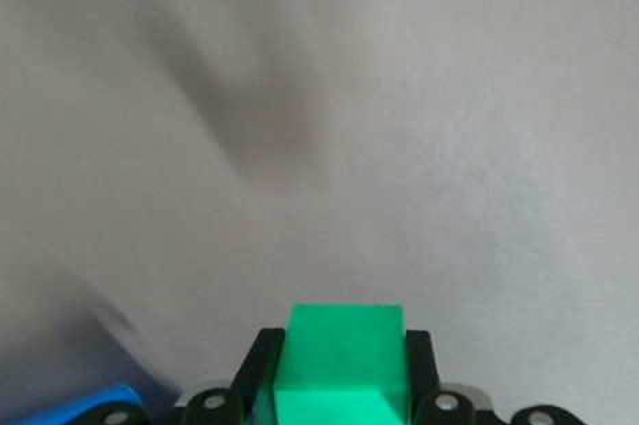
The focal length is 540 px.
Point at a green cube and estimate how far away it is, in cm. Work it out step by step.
Location: (340, 378)
Endpoints: (276, 391), (408, 391)
Apparent span = 408 - 276 = 132 px
Actual span: about 3.2 cm
Distance = focal length * actual span / apparent span = 540 * 3.2 / 132 = 13.1 cm
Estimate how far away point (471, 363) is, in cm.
28.9
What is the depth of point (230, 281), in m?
0.27
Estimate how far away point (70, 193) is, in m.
0.25
